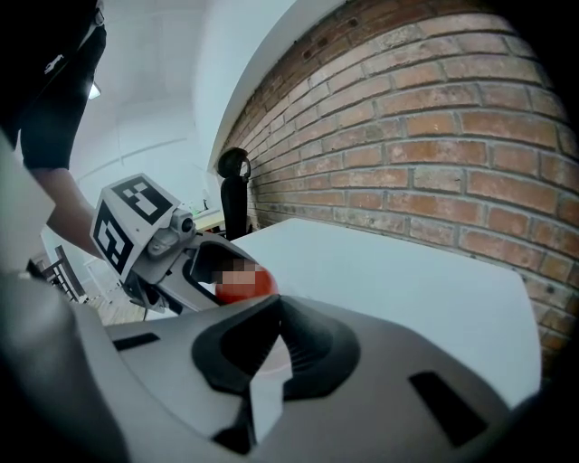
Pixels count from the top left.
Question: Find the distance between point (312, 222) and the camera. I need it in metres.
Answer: 0.542

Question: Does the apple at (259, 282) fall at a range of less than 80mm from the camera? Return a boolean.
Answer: false

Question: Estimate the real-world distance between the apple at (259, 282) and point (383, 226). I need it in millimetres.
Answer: 346

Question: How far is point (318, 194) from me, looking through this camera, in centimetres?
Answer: 48.3

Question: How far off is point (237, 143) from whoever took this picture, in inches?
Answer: 35.8

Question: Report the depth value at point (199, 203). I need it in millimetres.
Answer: 1906

